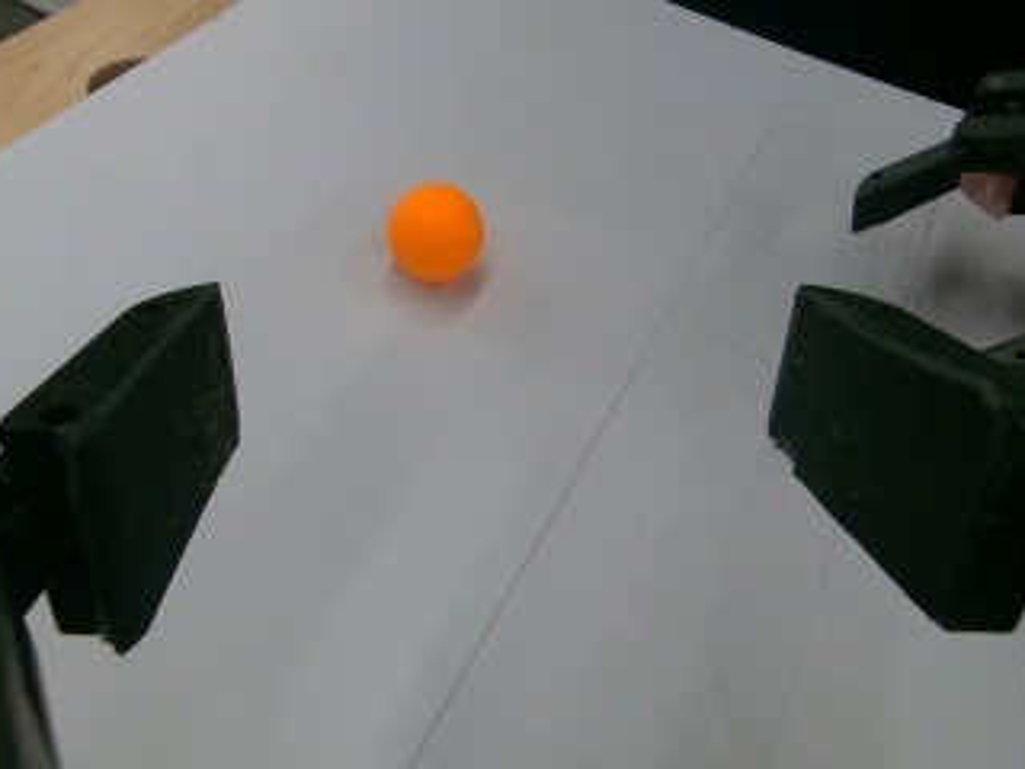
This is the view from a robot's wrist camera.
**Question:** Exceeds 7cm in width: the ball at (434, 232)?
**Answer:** No

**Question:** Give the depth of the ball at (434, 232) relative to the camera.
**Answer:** 10.7in

